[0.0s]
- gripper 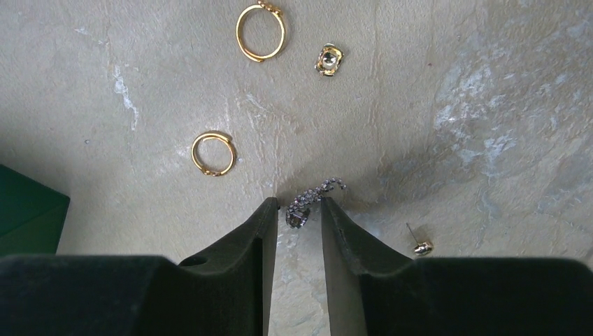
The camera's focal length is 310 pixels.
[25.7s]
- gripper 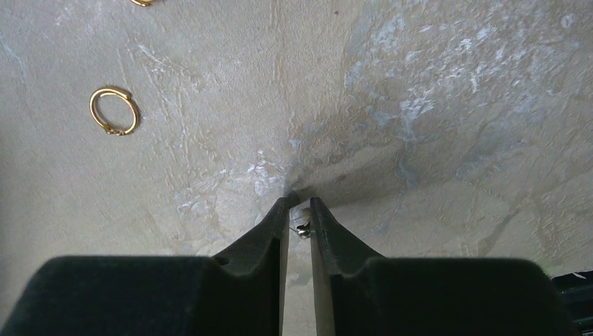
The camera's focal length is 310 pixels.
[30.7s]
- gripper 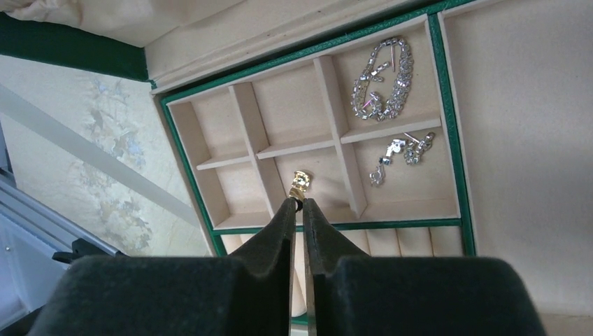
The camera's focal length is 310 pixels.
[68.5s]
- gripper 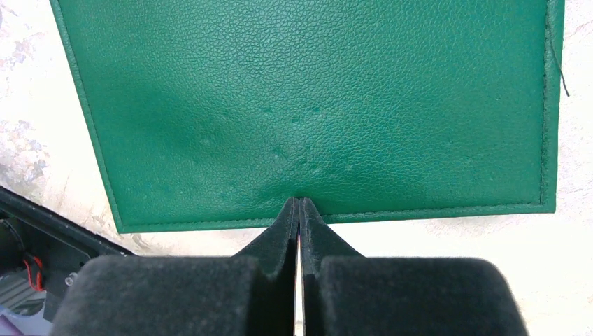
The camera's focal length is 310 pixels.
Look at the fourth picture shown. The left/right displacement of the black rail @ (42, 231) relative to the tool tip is 10 in to the left.
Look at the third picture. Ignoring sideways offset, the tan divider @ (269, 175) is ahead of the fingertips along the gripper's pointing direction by 1 in.
